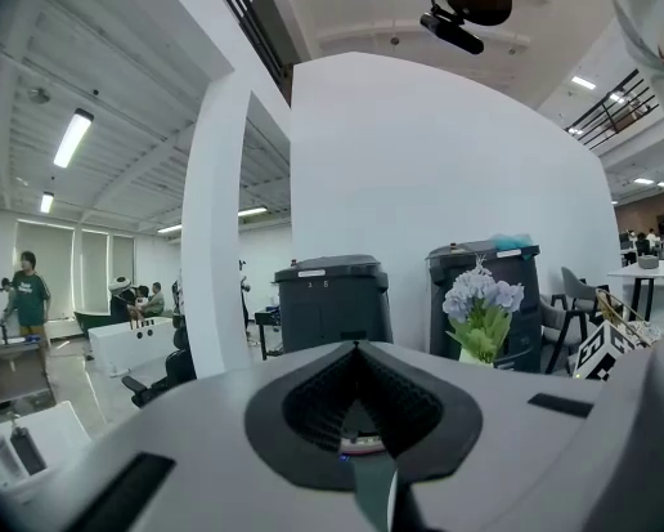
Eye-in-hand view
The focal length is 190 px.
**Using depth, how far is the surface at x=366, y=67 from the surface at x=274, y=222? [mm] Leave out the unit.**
3640

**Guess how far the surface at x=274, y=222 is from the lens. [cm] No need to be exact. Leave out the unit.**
454

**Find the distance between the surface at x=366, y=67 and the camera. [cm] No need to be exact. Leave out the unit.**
160

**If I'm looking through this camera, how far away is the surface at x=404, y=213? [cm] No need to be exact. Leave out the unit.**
160

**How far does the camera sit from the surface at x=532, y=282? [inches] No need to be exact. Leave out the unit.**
27

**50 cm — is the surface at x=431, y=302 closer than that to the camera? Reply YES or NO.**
NO

